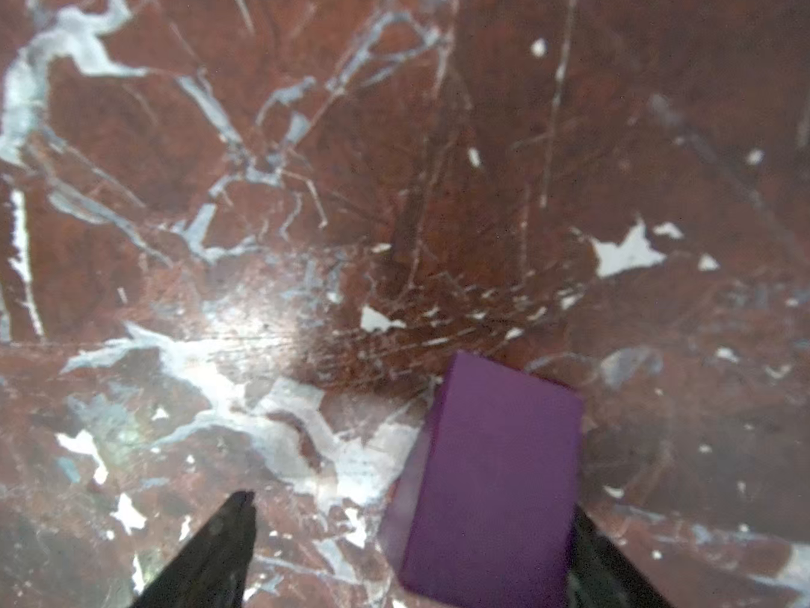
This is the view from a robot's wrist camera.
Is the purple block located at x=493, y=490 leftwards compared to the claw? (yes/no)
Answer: no
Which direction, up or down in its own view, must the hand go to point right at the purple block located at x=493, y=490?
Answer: up
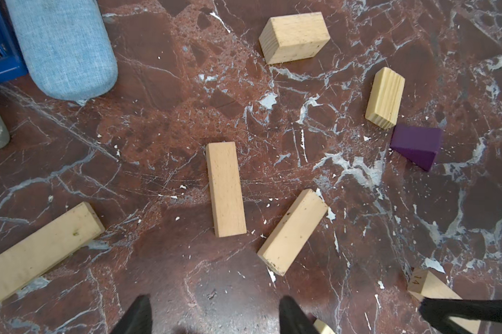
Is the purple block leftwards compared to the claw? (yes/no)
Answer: no
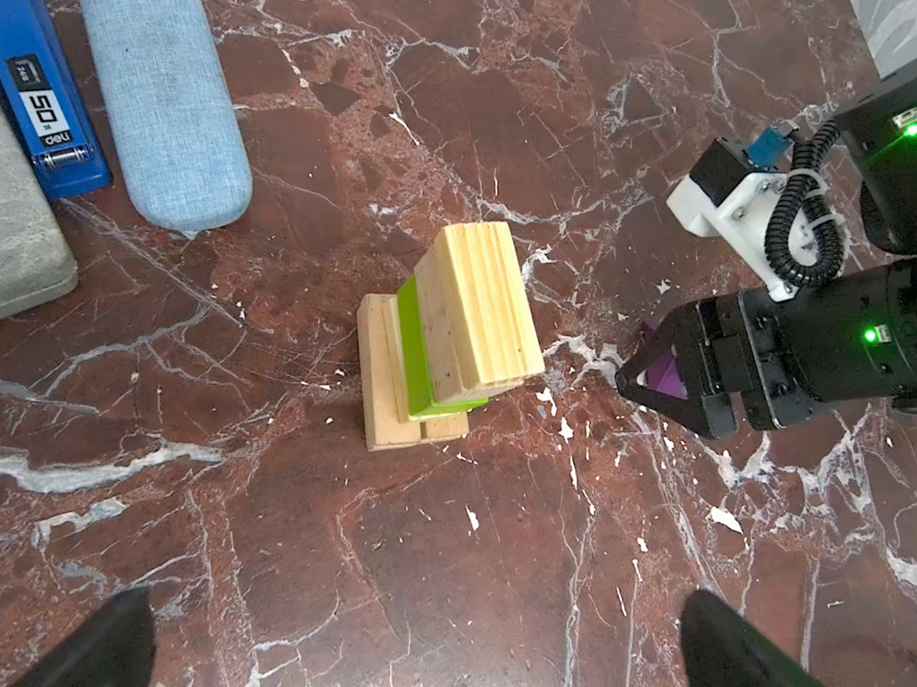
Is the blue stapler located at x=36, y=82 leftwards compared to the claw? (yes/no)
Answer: yes
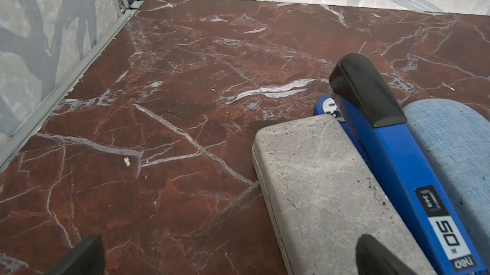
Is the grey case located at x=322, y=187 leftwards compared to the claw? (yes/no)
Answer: no
